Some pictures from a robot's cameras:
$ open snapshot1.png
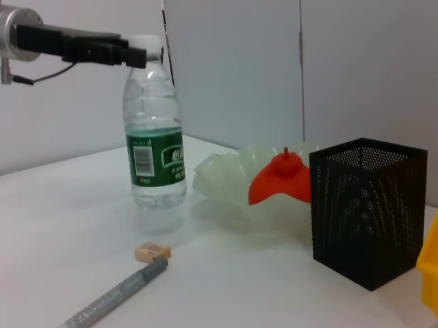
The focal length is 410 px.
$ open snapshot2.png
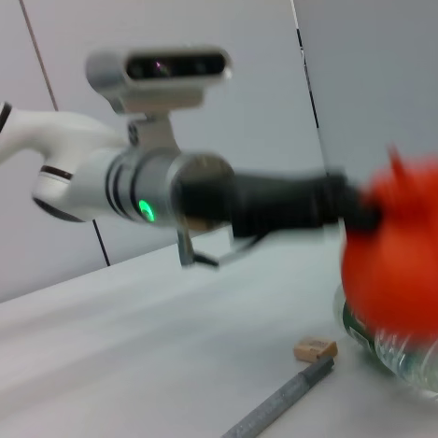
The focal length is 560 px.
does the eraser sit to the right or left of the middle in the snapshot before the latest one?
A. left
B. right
A. left
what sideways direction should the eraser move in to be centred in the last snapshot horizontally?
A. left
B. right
A. left
